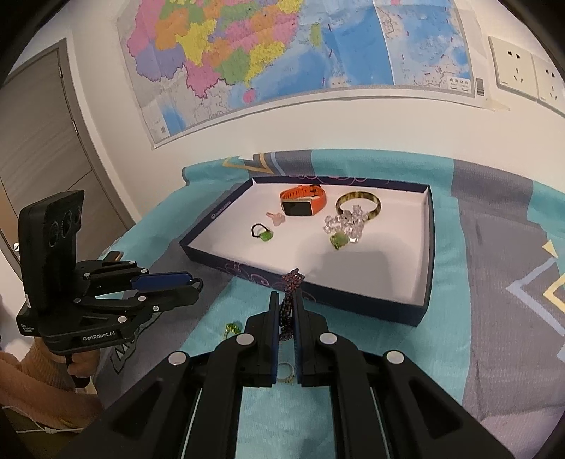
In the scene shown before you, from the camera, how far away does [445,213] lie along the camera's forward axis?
0.222 metres

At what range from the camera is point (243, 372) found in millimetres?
66

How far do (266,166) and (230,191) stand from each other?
0.306 ft

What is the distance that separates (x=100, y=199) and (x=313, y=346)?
152.1 cm

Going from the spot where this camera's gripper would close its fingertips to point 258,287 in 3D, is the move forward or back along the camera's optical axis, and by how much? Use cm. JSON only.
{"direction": "forward", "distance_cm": 9.6}

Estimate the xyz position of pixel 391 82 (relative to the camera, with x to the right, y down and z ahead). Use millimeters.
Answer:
(164, -246, 229)

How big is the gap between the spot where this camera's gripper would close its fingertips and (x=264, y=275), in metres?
0.076

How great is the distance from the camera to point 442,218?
0.719ft

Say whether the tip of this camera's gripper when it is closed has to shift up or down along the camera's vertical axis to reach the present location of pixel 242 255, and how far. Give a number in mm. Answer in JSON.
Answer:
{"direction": "up", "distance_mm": 23}

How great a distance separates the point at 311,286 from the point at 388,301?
64 millimetres

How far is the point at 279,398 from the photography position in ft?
0.441

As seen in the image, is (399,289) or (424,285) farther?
(399,289)

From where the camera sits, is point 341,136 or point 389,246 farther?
point 341,136

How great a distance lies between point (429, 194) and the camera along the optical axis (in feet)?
0.724

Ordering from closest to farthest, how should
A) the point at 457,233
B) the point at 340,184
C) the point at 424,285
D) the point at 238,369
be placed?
the point at 238,369 < the point at 424,285 < the point at 457,233 < the point at 340,184

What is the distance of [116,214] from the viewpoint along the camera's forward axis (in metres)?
1.108

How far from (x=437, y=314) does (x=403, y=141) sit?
276mm

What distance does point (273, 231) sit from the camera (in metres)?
0.289

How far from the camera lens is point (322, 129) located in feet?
1.138

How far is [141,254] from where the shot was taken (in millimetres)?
350

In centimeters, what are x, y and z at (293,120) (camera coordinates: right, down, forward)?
(1.9, -23.5, 36.2)

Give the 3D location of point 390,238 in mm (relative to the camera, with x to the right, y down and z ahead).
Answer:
(121, -7, 224)

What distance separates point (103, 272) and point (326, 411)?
232mm

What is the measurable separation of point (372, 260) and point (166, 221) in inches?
16.09

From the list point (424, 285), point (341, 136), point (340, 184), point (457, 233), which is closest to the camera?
point (424, 285)

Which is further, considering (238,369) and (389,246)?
(389,246)

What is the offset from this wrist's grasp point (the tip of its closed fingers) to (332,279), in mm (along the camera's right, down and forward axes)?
(47, -2, 78)
